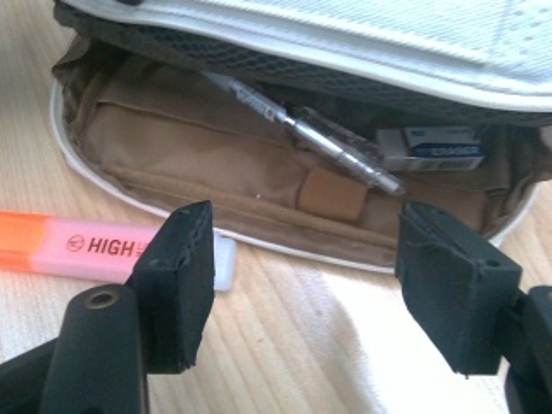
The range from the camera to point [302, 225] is 6 inches.
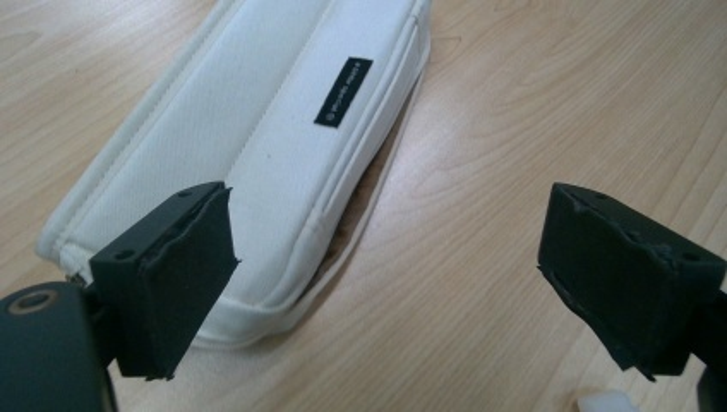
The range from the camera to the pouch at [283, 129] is 6 inches.
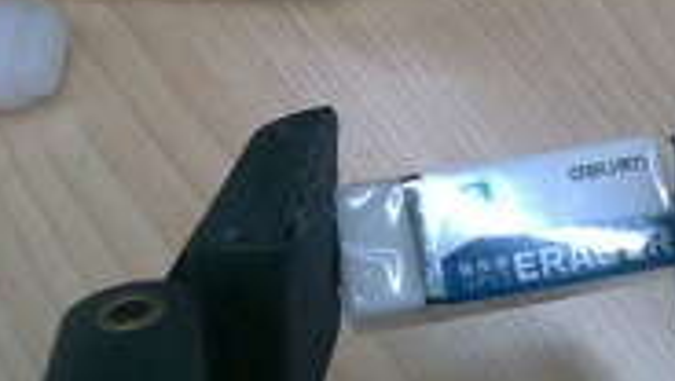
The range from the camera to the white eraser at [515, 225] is 3 inches.
